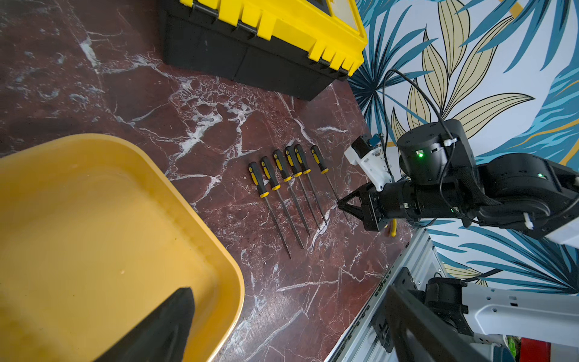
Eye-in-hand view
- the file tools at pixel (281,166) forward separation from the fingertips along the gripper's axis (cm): 30
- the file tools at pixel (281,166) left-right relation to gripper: left
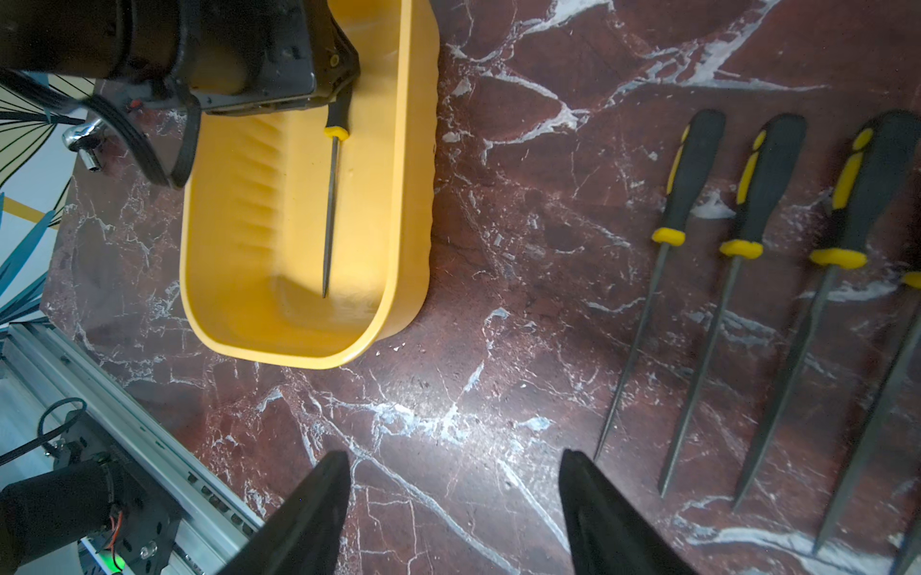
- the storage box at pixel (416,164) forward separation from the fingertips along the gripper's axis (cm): 12
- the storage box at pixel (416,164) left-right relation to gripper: left
